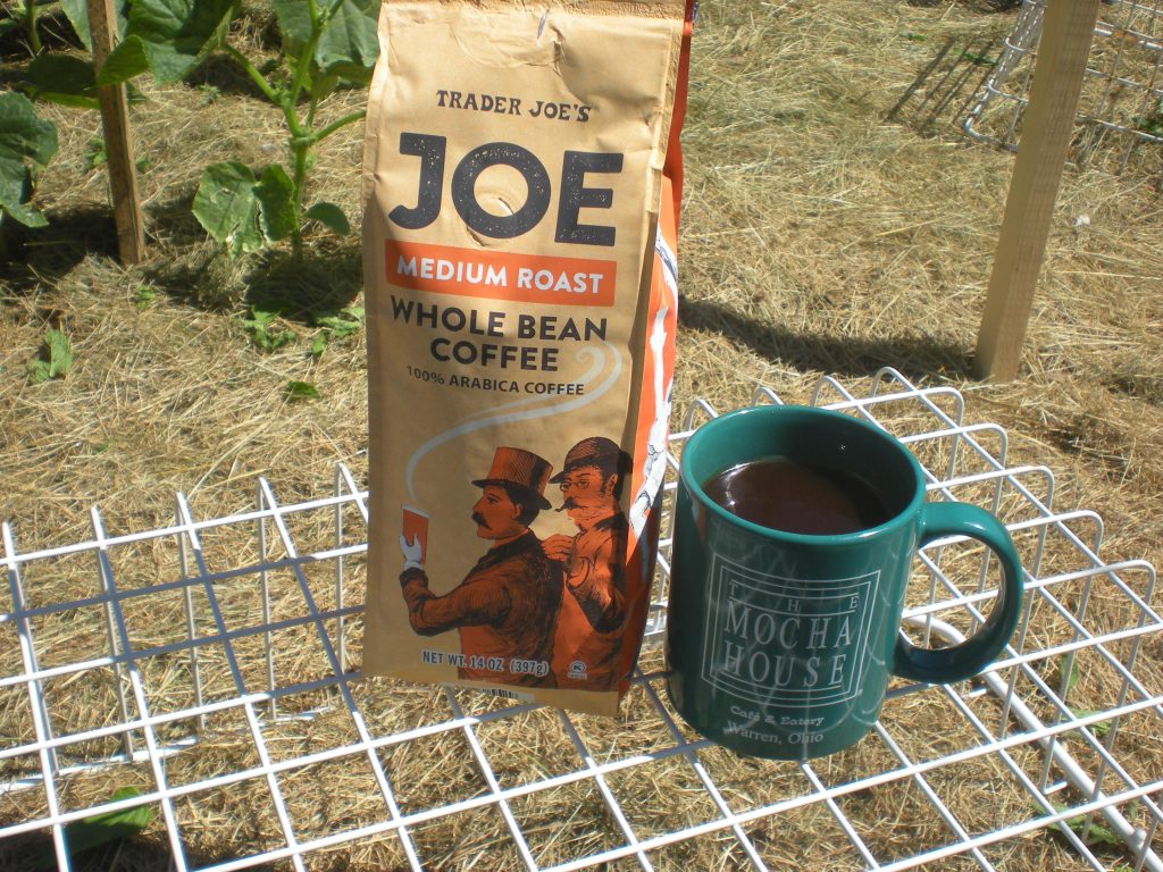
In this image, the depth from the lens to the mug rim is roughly fifty-nine centimetres.
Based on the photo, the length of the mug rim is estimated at eight centimetres.
